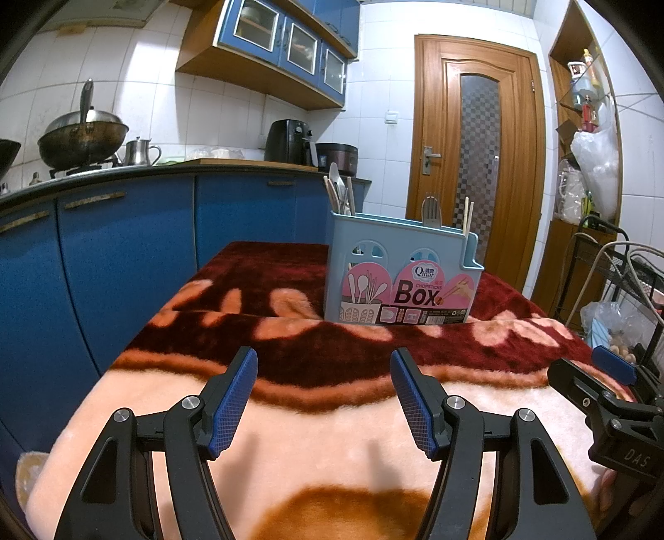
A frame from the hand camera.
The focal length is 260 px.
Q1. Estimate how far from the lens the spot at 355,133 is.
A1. It's roughly 150.3 cm from the lens.

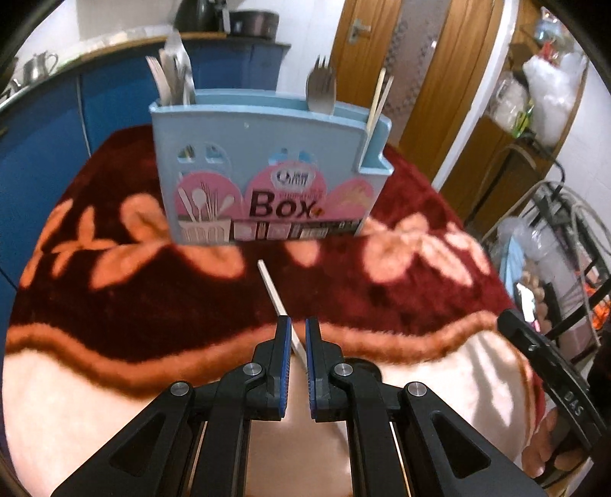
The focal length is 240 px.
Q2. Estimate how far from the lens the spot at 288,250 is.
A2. It's roughly 19.7 cm from the lens.

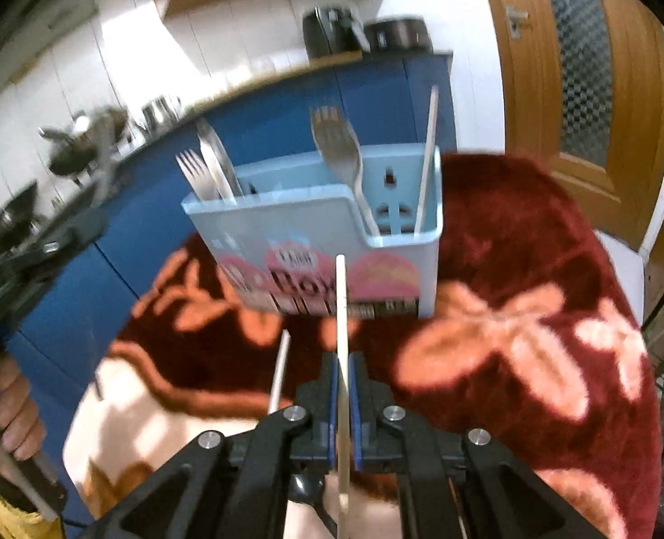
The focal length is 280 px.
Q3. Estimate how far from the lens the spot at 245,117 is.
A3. It's roughly 64.2 cm from the lens.

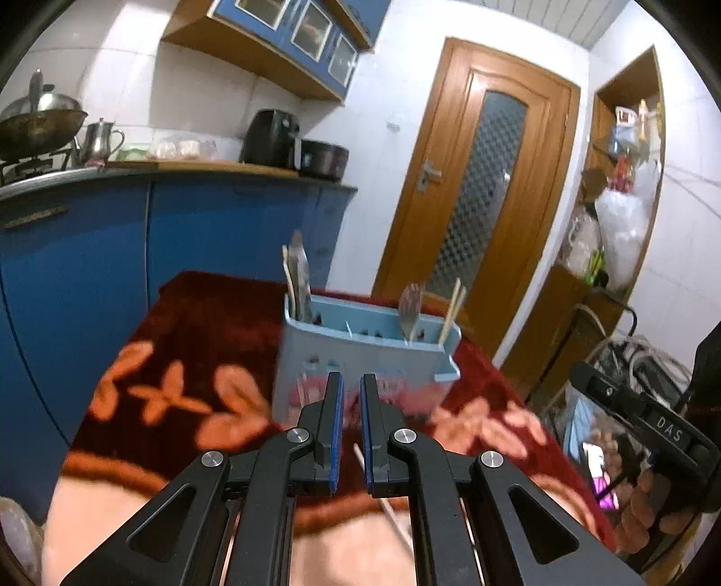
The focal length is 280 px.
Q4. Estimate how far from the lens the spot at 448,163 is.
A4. It's roughly 129.4 cm from the lens.

